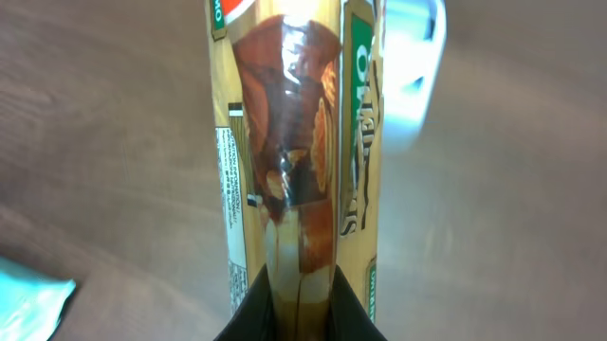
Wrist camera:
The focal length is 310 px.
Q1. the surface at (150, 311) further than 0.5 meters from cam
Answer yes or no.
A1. no

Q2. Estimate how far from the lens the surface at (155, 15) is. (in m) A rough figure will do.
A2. 0.38 meters

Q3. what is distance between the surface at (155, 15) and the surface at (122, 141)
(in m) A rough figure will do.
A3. 0.17 meters

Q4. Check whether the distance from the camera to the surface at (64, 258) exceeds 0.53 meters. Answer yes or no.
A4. no

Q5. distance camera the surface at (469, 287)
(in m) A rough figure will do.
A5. 0.29 meters

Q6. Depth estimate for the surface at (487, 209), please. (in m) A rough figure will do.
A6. 0.31 meters

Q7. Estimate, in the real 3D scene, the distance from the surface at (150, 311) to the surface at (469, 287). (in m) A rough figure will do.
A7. 0.30 meters

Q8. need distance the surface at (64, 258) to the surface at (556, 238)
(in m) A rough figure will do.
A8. 0.49 meters

